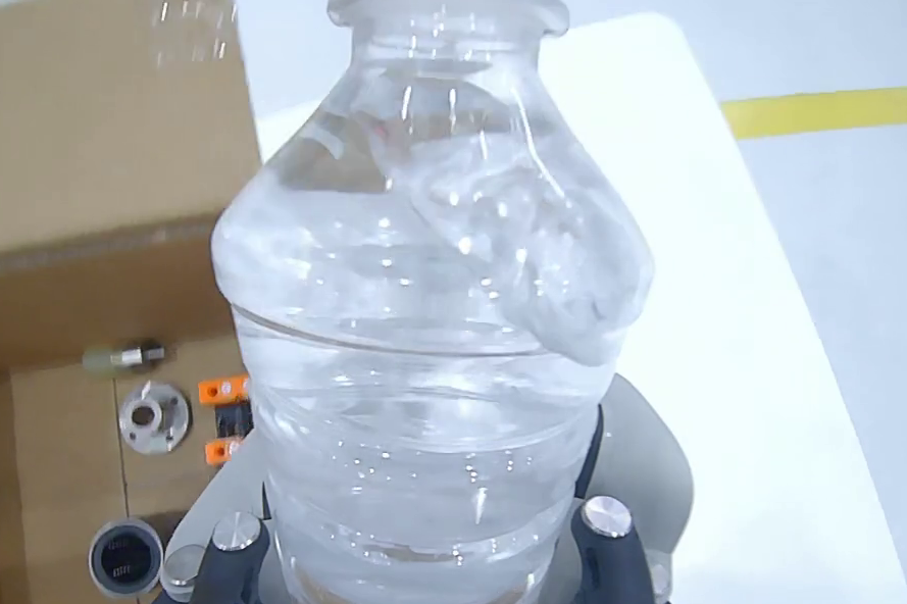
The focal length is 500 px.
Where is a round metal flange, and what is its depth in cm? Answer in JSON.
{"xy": [153, 420], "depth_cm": 39.6}
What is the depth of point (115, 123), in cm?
23.4
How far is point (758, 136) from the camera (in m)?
0.443
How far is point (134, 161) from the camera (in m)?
0.237
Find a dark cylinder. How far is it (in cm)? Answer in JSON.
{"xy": [123, 561], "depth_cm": 35.3}
